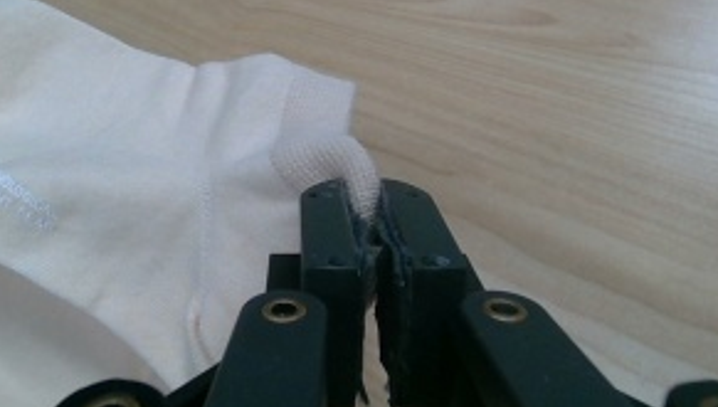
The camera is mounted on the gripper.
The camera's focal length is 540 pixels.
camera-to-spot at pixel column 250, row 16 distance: 26.8 cm
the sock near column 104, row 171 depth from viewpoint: 13.2 cm
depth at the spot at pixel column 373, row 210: 10.1 cm
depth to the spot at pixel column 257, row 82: 13.6 cm
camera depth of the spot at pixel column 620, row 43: 22.8 cm
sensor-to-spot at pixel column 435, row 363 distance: 7.8 cm
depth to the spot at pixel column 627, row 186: 19.1 cm
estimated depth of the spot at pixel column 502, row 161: 20.2 cm
